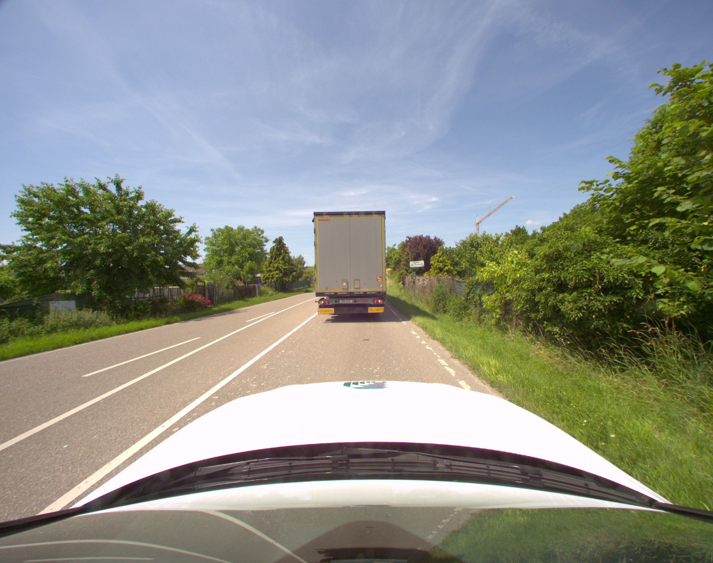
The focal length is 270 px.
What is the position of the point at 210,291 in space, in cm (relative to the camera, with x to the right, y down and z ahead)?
(-1151, 86, 2032)

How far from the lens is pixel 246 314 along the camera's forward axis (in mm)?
13477

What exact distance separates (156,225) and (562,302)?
16.8m

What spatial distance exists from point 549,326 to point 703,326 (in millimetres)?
1735

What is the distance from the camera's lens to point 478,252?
645 inches

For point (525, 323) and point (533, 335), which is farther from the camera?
point (525, 323)

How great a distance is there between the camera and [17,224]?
442 inches

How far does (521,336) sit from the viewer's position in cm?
592

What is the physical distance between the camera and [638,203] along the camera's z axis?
3983 mm

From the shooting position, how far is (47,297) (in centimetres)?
1124

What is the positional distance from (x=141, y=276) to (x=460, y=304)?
47.3 feet

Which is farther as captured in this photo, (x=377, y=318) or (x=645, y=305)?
(x=377, y=318)

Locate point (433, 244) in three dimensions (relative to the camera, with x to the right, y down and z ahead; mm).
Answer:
(9469, -4607, 34886)

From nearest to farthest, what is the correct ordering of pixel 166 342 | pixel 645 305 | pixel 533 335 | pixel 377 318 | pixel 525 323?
pixel 645 305 < pixel 533 335 < pixel 525 323 < pixel 166 342 < pixel 377 318

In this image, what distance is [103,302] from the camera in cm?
1168

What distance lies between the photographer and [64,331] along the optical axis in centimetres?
915

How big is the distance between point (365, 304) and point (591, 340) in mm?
6588

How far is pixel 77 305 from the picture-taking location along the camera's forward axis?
35.3 ft

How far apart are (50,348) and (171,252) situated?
747cm

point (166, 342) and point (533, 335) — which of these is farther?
point (166, 342)

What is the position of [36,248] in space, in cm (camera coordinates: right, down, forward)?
(-1346, -129, 1106)

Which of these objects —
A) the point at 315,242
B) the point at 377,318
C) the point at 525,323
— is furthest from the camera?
the point at 377,318

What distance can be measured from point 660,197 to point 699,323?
178 cm
